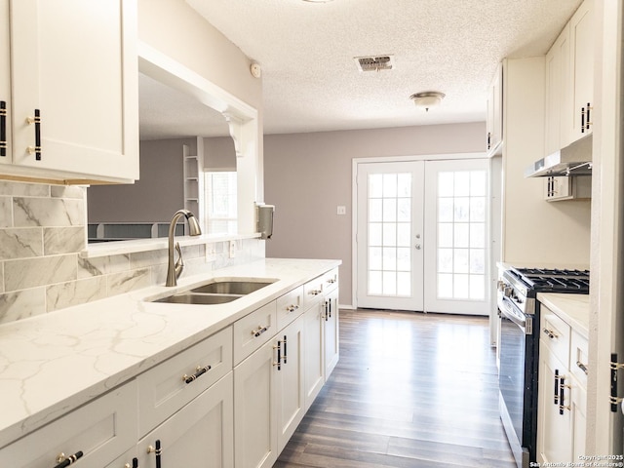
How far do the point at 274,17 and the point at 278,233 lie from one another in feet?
11.7

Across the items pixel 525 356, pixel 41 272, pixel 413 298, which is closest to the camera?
pixel 41 272

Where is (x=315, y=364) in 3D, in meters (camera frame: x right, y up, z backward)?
(0.02, -0.80, -2.55)

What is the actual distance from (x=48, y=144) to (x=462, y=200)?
15.4 feet

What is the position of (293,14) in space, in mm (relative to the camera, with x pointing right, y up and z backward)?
(-102, 1243, -2342)

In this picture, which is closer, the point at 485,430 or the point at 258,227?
the point at 485,430

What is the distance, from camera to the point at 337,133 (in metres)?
5.45

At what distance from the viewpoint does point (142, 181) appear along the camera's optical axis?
6.23 m

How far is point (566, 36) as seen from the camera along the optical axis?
2.43 m

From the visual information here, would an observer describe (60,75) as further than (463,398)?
No

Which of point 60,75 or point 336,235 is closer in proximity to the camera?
point 60,75

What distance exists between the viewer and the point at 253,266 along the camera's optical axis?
2.78 m

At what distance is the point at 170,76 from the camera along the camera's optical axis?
210 cm

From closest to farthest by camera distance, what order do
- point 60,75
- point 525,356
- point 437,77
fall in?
1. point 60,75
2. point 525,356
3. point 437,77

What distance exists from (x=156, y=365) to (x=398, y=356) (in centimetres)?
295

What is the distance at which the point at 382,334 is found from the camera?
4289 millimetres

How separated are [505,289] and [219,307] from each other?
1761 mm

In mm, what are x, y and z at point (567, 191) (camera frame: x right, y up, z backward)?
(1510, 250, -2445)

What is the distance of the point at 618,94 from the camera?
88 centimetres

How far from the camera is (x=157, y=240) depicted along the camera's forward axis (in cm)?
219

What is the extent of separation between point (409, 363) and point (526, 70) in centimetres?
241

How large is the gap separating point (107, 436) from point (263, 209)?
2.31 meters

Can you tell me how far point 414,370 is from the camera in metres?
3.32
